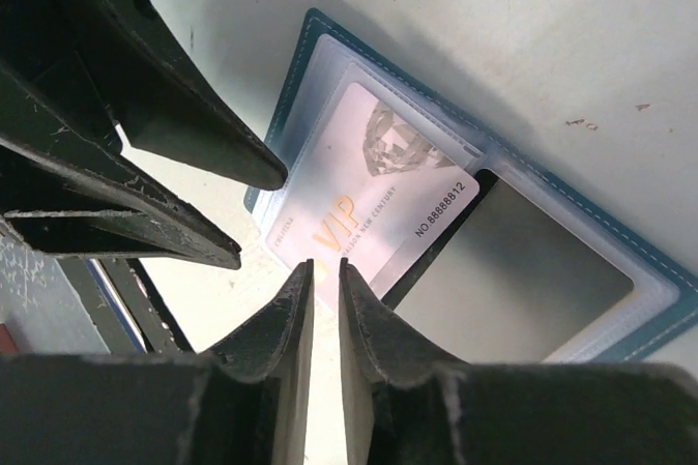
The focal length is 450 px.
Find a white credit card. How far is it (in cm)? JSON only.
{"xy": [379, 192], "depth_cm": 15.6}
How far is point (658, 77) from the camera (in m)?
0.114
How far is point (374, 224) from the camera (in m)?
0.161
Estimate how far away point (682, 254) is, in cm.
12.3
